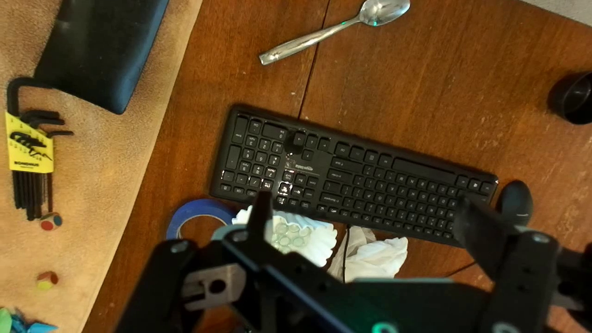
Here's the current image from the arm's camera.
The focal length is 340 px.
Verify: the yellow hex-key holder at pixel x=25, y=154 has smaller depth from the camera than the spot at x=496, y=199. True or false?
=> True.
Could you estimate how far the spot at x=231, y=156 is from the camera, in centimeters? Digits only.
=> 47.3
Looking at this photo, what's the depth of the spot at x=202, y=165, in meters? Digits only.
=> 0.491
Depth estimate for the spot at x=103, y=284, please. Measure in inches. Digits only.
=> 20.9
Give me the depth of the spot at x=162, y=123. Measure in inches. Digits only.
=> 18.2
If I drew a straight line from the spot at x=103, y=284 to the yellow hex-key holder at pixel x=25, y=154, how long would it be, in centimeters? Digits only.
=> 23.0
